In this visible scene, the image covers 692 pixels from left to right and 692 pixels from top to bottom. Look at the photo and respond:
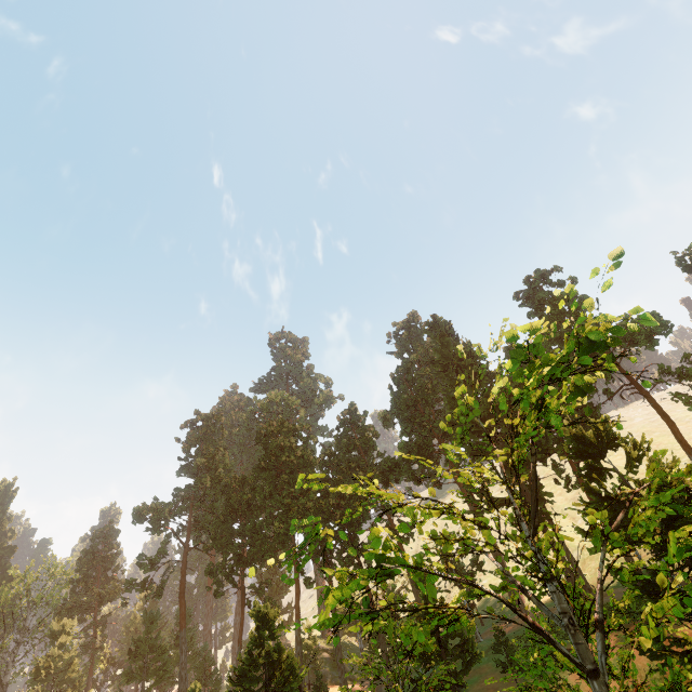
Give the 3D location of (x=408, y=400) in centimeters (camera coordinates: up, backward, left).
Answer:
(-729, -4619, -830)

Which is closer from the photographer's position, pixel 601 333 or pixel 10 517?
pixel 601 333

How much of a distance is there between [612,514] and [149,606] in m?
74.1

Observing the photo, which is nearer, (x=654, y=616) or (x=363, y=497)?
(x=654, y=616)

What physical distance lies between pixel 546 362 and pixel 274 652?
67.4ft

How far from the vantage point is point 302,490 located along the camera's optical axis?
41.3m

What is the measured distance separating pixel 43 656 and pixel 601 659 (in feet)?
195

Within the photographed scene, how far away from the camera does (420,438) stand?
39.9 m

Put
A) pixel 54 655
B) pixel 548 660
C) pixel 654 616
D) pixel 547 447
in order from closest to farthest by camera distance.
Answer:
pixel 654 616
pixel 548 660
pixel 547 447
pixel 54 655

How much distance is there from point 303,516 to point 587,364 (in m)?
36.9

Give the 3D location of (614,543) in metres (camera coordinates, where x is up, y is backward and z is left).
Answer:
(-5.02, -8.80, -6.84)

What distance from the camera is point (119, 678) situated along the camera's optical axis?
158 feet

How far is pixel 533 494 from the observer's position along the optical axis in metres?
9.07

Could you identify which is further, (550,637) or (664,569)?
(664,569)

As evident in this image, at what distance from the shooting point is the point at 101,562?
50781mm

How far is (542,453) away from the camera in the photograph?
3212 cm

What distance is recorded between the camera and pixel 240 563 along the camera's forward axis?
1512 inches

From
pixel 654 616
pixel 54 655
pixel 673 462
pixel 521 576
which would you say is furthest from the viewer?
pixel 54 655

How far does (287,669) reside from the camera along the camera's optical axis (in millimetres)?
17859

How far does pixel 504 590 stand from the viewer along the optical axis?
9477 mm

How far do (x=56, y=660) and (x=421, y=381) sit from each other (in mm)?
55505

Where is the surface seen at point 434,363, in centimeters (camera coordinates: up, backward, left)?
(-227, -4409, -1123)

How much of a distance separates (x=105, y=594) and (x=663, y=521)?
2434 inches
